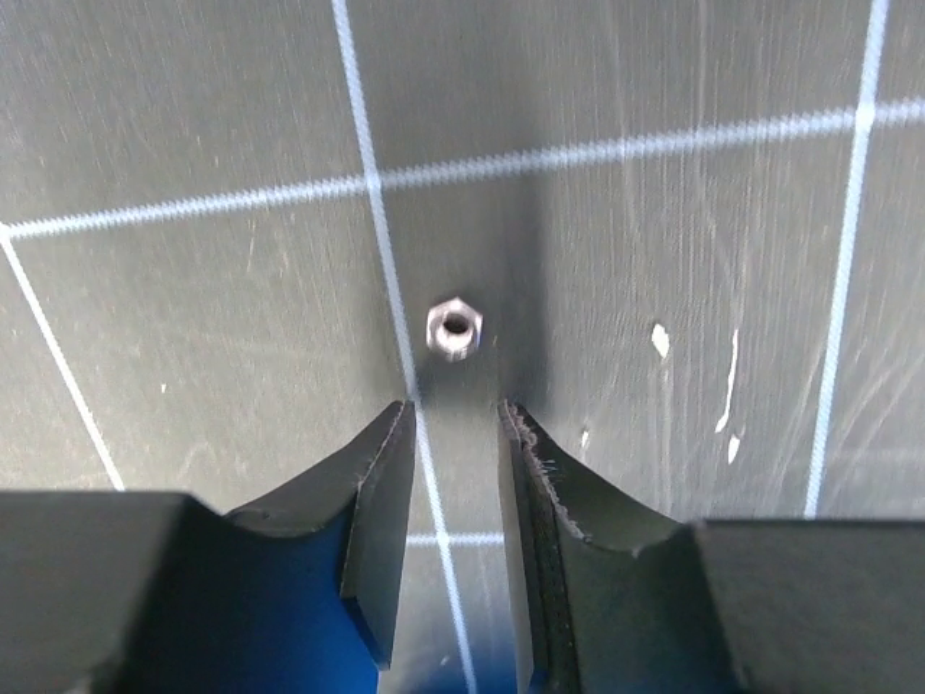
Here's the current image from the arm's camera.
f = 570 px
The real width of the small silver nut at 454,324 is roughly 1.4cm.
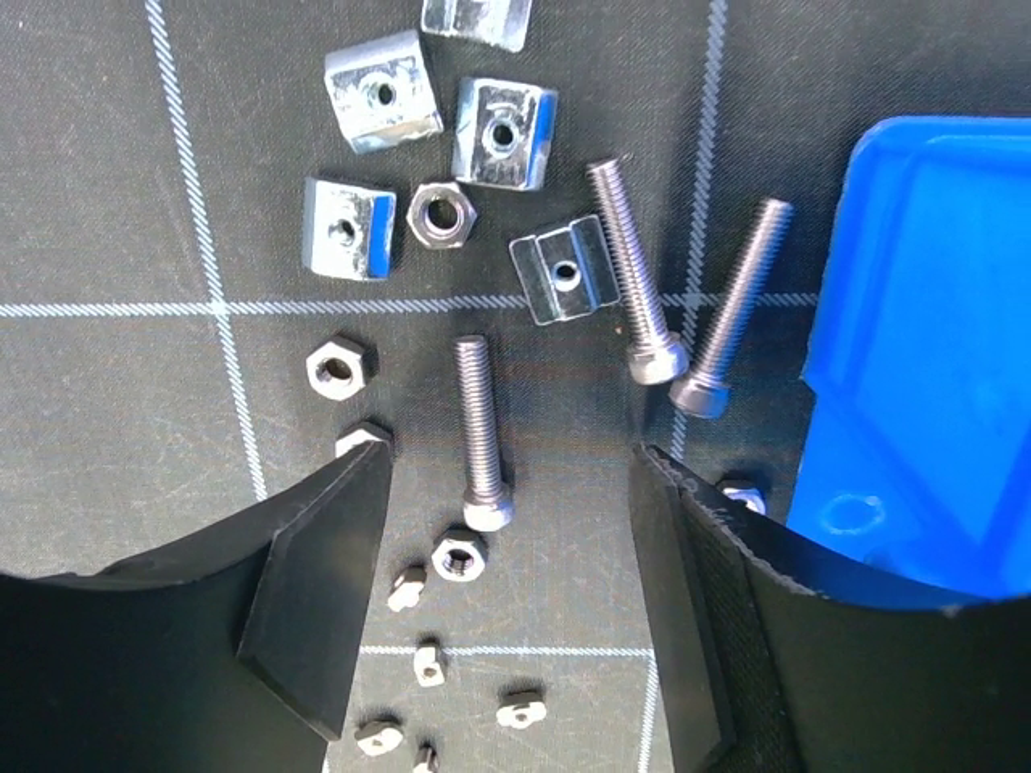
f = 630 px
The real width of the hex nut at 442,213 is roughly 1.4cm.
